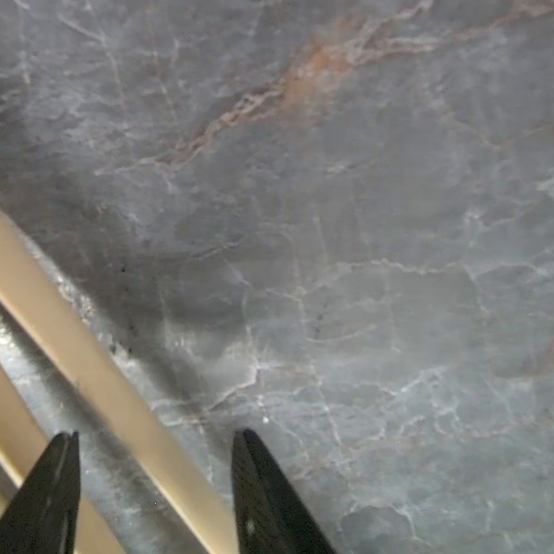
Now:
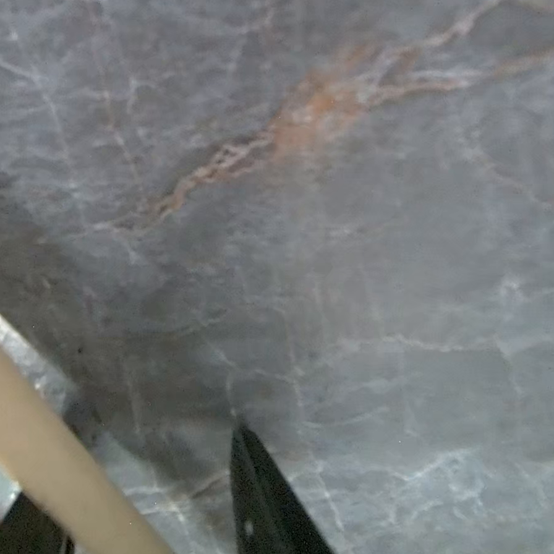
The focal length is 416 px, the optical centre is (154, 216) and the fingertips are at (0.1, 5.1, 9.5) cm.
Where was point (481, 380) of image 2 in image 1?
[453, 300]
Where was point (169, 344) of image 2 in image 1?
[196, 265]
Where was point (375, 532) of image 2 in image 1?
[368, 446]
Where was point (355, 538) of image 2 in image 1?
[351, 453]
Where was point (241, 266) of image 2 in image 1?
[256, 197]
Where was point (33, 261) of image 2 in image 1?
[90, 190]
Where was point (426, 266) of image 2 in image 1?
[404, 199]
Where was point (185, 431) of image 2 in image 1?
[207, 345]
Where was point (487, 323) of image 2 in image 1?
[455, 249]
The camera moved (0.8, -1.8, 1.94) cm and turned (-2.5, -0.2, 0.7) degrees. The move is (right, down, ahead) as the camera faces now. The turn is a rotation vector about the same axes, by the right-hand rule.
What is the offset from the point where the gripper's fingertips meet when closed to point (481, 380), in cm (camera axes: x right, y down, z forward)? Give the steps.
Match in image 1: (453, 300)
Lens distortion: small
Corrected for the turn = (453, 300) rotated by (2.5, 0.2, -0.7) degrees = (454, 278)
Disparity in y = 278 - 380 = -102 px
Pixels from centre = 278 - 216 = 62 px
Depth = (focal length · move down - pixels from centre · move ahead) / disparity = (416 · (-1.8) - 62 · 1.94) / (-102) = (-748.8 - 120.28) / (-102) = -869.08 / (-102) = 8.5 cm
Right of the camera ≈ 6.7 cm
Down from the camera ≈ 3.1 cm
Offset = (right, down, depth) - fingertips = (6.7, 3.1, 8.5) - (0.1, 5.1, 9.5) = (6.6, -2.0, -1.0) cm
Between the fingers? no
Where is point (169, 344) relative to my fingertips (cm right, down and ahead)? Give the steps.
Match in image 1: (196, 265)
Lens distortion: small
Corrected for the turn = (196, 265) rotated by (2.5, 0.2, -0.7) degrees = (198, 246)
Disparity in y = 246 - 344 = -98 px
Pixels from centre = 246 - 216 = 30 px
Depth = (focal length · move down - pixels from centre · move ahead) / disparity = (416 · (-1.8) - 30 · 1.94) / (-98) = (-748.8 - 58.2) / (-98) = -807 / (-98) = 8.2 cm
Right of the camera = (x - centre x) · depth / focal length = (169 - 154) · 8.2 / 416 = 0.3 cm
Down from the camera = (y - centre y) · depth / focal length = (344 - 216) · 8.2 / 416 = 2.5 cm
Offset = (right, down, depth) - fingertips = (0.3, 2.5, 8.2) - (0.1, 5.1, 9.5) = (0.2, -2.6, -1.3) cm
Between the fingers? no
